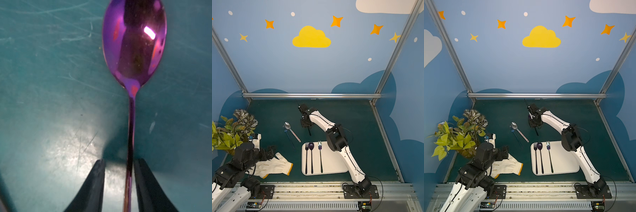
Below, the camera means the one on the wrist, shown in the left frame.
Query: What is the remaining forward travel for the fingers to reach the purple spoon near x=134, y=46?
Result: 23 millimetres
Query: How far laterally do the gripper fingers have to travel to be aligned with the purple spoon near x=134, y=46?
Result: 6 millimetres right
